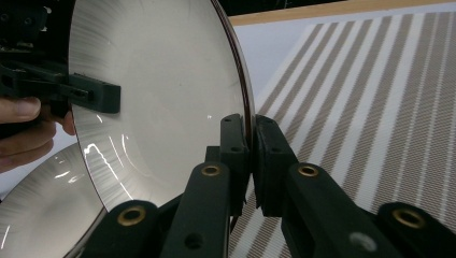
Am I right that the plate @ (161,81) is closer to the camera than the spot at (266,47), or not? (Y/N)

Y

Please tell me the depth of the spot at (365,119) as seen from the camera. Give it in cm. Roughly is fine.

22 cm

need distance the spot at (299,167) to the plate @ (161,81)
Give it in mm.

127 mm

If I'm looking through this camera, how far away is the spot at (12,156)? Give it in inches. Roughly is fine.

8 in

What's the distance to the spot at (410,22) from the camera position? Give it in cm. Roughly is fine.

29 cm

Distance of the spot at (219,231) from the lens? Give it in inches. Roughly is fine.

2 in

